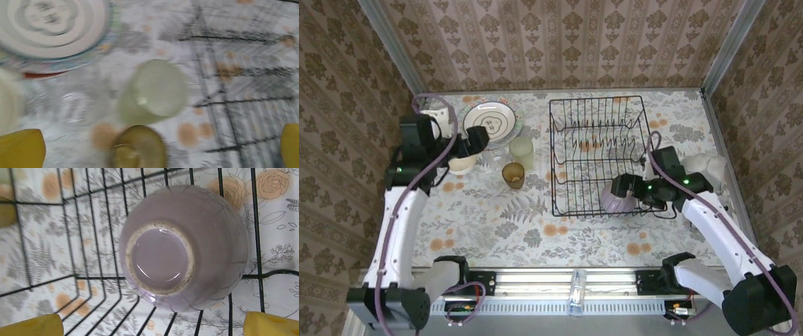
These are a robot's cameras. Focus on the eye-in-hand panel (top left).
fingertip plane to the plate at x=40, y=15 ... 30 centimeters
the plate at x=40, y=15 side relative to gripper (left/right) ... Left
